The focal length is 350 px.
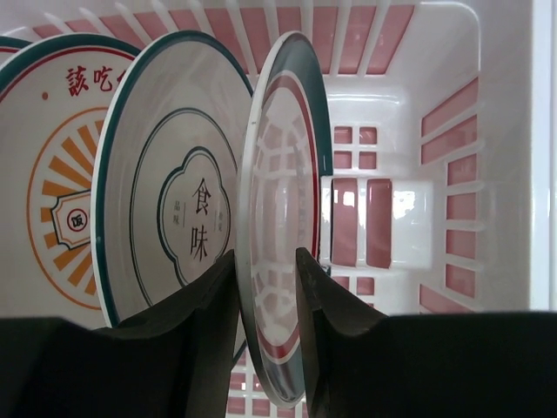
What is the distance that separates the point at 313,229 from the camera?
8.73 inches

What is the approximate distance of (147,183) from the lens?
0.143 m

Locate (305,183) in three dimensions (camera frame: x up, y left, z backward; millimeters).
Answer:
(17, -15, -208)

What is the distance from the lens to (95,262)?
4.02 inches

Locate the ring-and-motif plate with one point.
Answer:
(178,209)

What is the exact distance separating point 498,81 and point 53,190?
21.0 cm

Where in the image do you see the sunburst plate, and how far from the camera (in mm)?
(57, 209), 157 mm

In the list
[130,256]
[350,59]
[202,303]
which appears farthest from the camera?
[350,59]

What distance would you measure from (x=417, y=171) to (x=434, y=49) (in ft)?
0.273

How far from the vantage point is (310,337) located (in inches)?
3.24

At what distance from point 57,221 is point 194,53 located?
10.0 cm

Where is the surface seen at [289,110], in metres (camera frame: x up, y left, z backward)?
(0.053, -0.005, -0.179)

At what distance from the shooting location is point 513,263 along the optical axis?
0.143 m

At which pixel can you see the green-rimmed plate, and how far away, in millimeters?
[287, 174], 184 millimeters

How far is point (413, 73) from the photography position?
0.234 meters

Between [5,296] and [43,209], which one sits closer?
[5,296]

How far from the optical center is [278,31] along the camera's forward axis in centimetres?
20.4

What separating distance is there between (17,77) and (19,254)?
0.069m

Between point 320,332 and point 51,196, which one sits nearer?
point 320,332

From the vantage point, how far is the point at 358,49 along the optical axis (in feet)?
0.722
